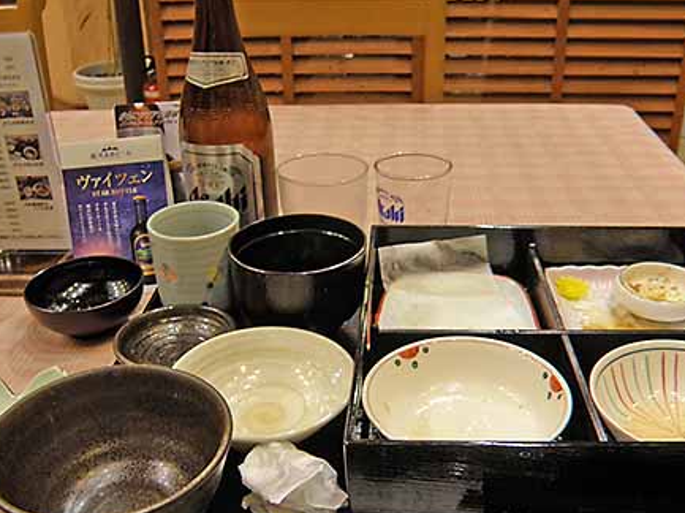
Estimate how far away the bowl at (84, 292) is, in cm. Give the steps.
Edges: (23, 297), (142, 297)
Real span ≈ 9.0 cm
Apparent span = 142 - 23 = 119 px
Focal length ≈ 760 px
Depth = focal length * real span / apparent span = 760 * 9.0 / 119 = 57.5 cm
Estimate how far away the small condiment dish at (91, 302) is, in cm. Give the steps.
Edges: (23, 297), (142, 297)
Real span ≈ 9.0 cm
Apparent span = 142 - 23 = 119 px
Depth = focal length * real span / apparent span = 760 * 9.0 / 119 = 57.5 cm
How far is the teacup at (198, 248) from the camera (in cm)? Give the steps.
Edges: (194, 200), (194, 304)
Real span ≈ 7.8 cm
Apparent span = 304 - 200 = 104 px
Depth = focal length * real span / apparent span = 760 * 7.8 / 104 = 57.0 cm
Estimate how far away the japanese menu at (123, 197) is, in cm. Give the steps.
Edges: (115, 137), (116, 256)
Real span ≈ 9.8 cm
Apparent span = sqrt((116 - 115)^2 + (256 - 137)^2) = 119 px
Depth = focal length * real span / apparent span = 760 * 9.8 / 119 = 62.6 cm
